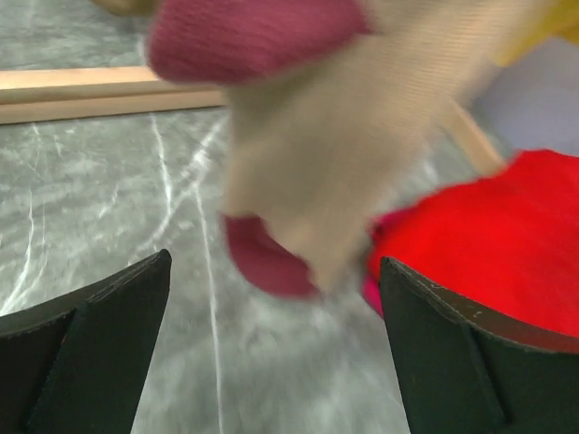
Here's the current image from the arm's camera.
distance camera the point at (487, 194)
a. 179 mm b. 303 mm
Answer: b.
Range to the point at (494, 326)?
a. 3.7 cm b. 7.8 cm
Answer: b.
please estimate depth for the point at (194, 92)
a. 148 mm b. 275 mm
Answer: b.
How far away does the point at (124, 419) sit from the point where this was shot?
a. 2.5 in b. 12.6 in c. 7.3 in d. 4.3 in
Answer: d.
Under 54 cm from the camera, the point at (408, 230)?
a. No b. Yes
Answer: b.
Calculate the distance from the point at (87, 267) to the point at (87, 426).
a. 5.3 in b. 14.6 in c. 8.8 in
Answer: a.
